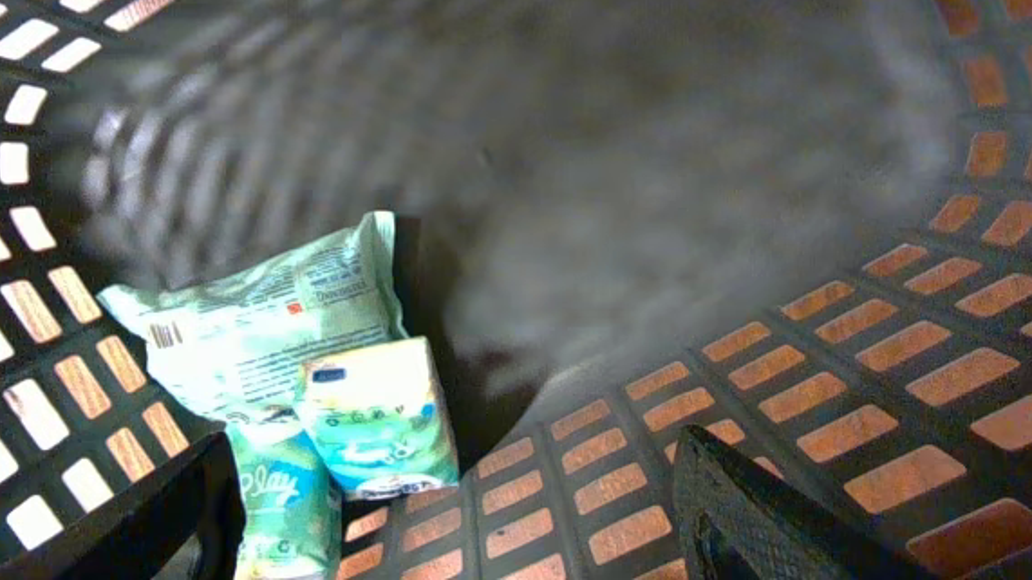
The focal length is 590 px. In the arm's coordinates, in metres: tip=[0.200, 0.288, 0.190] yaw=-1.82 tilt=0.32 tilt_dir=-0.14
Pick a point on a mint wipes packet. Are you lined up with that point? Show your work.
Mint wipes packet: pixel (234, 329)
Where the gripper would land: (470, 279)
Error right in the image ≈ -0.095 m
Error up in the image ≈ -0.016 m
Image right, in the arm's axes = (cos(yaw), sin(yaw)) = (cos(-1.82), sin(-1.82)) = (-0.247, -0.969)
Image up, in the arm's axes = (-sin(yaw), cos(yaw)) = (0.969, -0.247)
Move = error right × image right + error up × image up = -0.095 × (-0.247, -0.969) + (-0.016) × (0.969, -0.247) = (0.008, 0.096) m
Goal = tip + move = (0.200, 0.288) + (0.008, 0.096) = (0.208, 0.384) m
Length of the move = √(0.008² + 0.096²) = 0.096 m
Lined up (within 0.02 m)? 0.096 ≥ 0.02, so no
